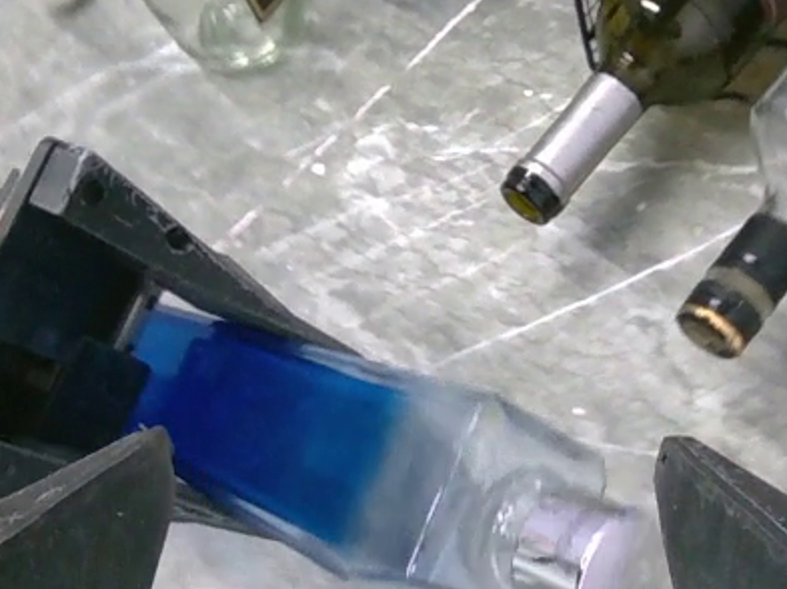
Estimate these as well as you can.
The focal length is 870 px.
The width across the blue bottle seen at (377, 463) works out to 5.8 cm.
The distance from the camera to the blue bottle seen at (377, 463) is 23.9 cm.
